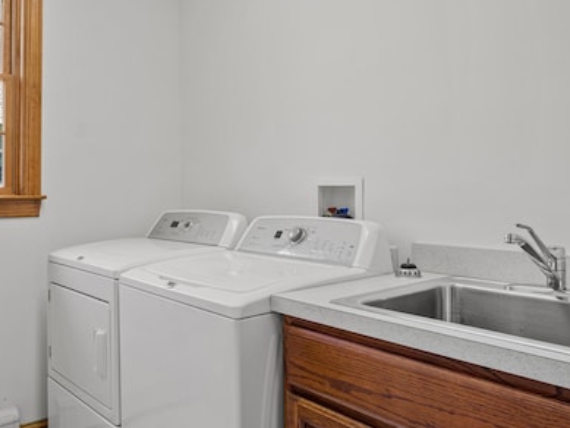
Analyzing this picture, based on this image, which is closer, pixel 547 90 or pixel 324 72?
pixel 547 90

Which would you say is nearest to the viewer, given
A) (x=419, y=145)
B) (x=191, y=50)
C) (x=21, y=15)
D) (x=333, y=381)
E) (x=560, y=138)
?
(x=333, y=381)

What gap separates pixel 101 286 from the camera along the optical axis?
1.92 meters

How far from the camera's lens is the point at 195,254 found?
2132 millimetres

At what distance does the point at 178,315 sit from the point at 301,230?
655 millimetres

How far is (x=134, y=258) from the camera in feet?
6.60

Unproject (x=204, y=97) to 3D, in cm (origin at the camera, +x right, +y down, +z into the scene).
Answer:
(-44, -63, 281)

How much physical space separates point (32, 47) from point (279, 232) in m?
1.47

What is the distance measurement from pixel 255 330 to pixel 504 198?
2.83 feet

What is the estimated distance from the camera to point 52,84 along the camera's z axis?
97.1 inches

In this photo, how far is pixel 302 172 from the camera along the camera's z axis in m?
2.29

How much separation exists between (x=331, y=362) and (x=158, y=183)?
1.85 metres

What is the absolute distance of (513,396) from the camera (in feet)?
3.27

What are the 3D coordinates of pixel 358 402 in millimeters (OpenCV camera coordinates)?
(165, 433, 1254)

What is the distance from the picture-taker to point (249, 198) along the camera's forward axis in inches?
101

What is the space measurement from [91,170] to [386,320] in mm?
1924

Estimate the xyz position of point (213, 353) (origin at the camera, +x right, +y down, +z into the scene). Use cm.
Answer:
(-19, 37, 142)

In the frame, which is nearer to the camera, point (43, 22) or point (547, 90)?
point (547, 90)

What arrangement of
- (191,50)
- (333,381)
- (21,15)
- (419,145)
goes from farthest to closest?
(191,50) → (21,15) → (419,145) → (333,381)

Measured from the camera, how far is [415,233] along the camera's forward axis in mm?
1899

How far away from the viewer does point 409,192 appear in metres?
1.91

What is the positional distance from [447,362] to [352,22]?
1.42 m
